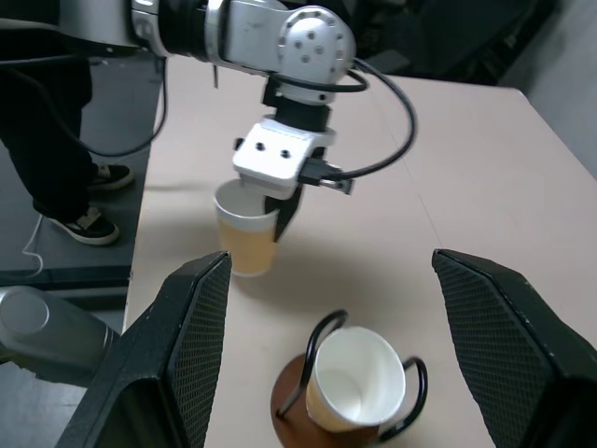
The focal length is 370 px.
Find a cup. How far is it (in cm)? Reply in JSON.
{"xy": [245, 226], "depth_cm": 33.8}
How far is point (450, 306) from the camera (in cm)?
9.6
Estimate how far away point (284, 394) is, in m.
0.342
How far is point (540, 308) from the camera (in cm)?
6.9
